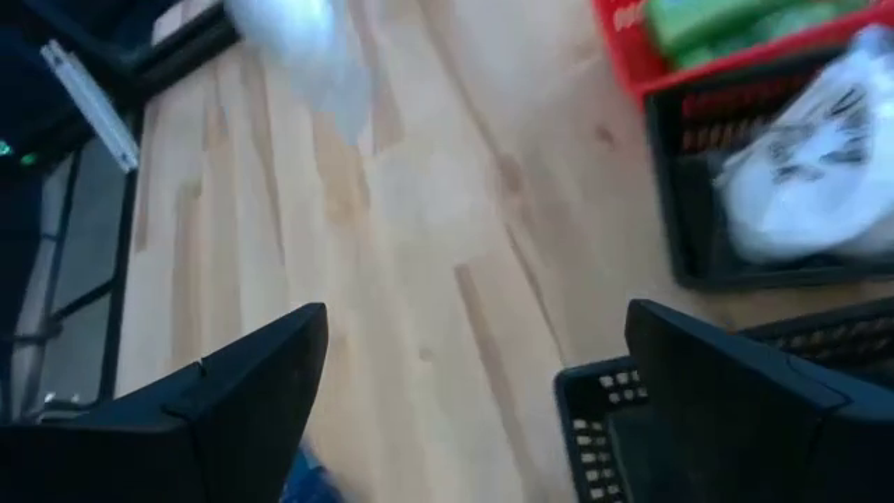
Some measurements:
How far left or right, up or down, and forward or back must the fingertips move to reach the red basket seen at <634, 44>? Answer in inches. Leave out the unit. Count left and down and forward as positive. [-4.5, -3.0, +9.2]
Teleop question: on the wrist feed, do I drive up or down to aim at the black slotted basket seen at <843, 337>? down
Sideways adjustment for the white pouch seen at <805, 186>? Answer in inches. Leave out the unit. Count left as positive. -5.5
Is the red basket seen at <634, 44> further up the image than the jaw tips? yes
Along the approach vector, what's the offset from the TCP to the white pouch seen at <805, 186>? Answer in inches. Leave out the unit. 3.6
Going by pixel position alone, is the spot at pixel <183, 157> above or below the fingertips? above
